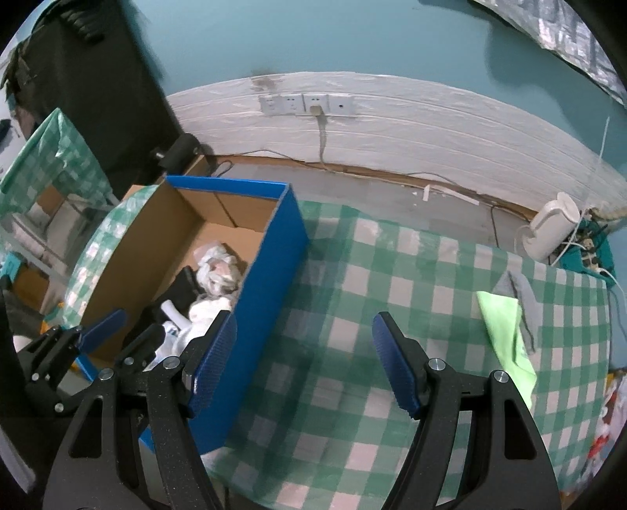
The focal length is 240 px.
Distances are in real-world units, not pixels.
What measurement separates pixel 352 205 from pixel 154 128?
92.7 cm

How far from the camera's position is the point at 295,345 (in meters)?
0.267

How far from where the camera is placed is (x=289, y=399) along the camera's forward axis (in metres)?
0.234

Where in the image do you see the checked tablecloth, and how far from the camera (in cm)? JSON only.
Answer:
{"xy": [392, 283], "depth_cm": 28.9}

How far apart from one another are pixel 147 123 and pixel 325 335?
43.17 inches

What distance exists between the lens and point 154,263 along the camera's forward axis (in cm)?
33.8

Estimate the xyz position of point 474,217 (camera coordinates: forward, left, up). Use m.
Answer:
(0.720, -0.626, 0.135)

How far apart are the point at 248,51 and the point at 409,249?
76.8cm

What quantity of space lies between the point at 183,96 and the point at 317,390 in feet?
3.703

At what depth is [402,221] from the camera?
30.30 inches

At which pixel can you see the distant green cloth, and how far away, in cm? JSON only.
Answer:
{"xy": [506, 326], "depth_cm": 22.0}

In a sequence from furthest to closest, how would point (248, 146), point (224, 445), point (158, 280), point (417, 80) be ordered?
point (248, 146) → point (417, 80) → point (158, 280) → point (224, 445)

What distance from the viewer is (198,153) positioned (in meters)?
0.989

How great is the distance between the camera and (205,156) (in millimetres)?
1093

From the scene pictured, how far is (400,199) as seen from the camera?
812 mm

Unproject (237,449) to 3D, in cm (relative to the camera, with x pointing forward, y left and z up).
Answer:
(20.9, 7.7, -23.0)

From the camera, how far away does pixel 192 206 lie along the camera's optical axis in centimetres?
37.6

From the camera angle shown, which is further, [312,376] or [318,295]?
[318,295]

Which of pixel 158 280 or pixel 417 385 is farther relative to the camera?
pixel 158 280
